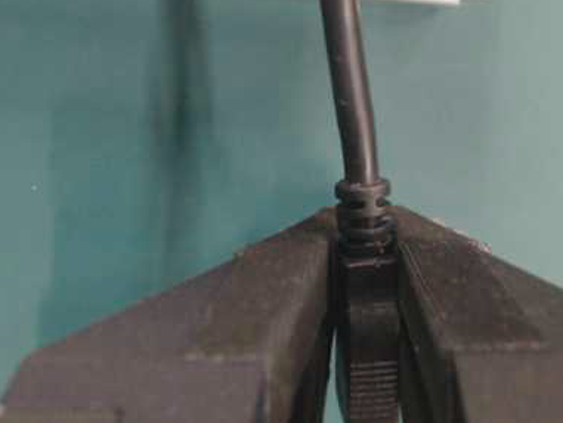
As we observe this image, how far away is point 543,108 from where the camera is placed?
0.583 feet

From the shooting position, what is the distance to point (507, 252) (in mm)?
180

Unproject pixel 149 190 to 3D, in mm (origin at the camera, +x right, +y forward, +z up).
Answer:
(-24, 172, 4)

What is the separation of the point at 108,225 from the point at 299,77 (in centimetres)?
4.4

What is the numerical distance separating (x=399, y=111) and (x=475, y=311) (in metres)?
0.083

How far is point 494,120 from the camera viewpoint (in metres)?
0.177

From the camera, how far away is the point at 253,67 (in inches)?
6.73

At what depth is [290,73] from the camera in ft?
0.564

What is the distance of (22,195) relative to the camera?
0.556 feet

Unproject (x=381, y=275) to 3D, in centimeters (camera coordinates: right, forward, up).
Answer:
(1.5, 14.1, -1.0)

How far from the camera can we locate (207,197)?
0.567 feet

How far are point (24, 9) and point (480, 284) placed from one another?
3.94 inches

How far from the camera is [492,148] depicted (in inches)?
6.99

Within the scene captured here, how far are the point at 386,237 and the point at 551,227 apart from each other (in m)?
0.054

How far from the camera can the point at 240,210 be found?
0.174 metres

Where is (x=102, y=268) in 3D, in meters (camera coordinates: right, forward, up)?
(-0.032, 0.173, -0.010)

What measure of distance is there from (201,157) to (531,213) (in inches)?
2.53

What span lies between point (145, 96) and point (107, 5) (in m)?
0.017
